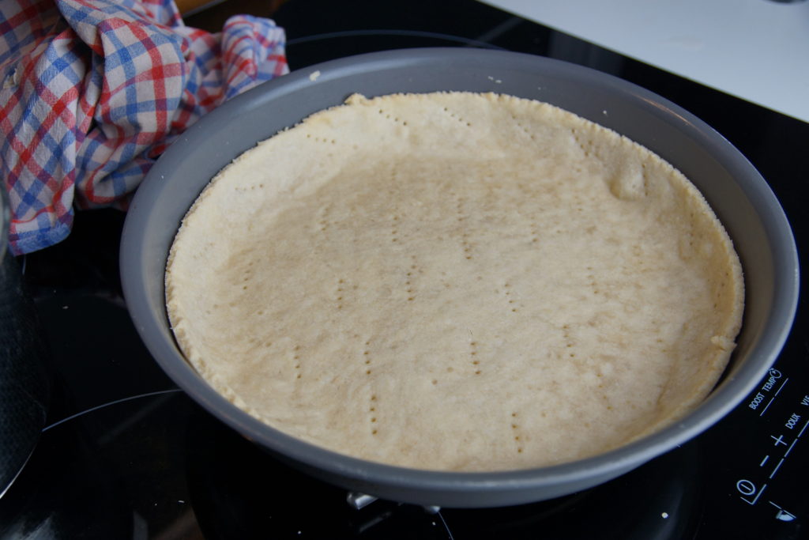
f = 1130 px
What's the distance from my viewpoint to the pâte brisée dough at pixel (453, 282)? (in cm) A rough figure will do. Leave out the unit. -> 50
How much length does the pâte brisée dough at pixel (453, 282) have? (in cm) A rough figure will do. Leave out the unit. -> 25
